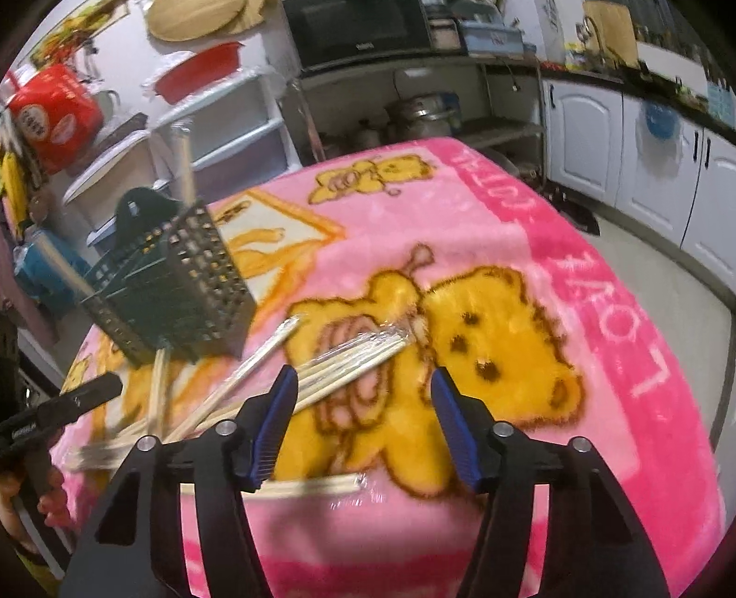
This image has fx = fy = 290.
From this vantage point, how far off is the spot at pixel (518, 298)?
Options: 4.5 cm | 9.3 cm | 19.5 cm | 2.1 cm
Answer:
19.5 cm
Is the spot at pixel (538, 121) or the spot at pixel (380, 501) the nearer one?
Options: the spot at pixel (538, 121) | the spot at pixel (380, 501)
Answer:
the spot at pixel (380, 501)
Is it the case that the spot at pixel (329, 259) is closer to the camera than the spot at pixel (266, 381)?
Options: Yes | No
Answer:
No
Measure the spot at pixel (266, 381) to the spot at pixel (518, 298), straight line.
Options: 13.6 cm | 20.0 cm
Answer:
20.0 cm
